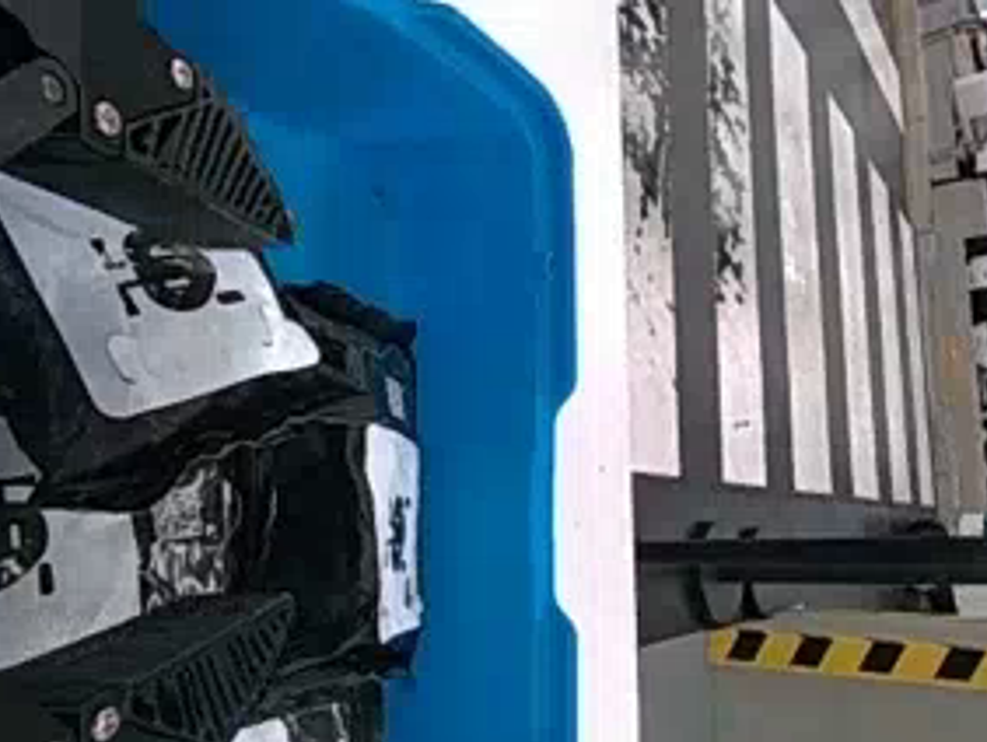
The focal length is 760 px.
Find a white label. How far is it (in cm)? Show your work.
Location: (390, 446)
Opposite edges: (391, 431), (395, 634)
Size in the image = √((395 − 391)² + (634 − 431)²) = 203 px
True size ≈ 6.4 cm
Depth = focal length × true size / size in the image = 760 × 6.4 / 203 = 24.0 cm
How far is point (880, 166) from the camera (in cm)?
498.9
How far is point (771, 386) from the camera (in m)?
2.941
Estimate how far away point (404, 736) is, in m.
0.275
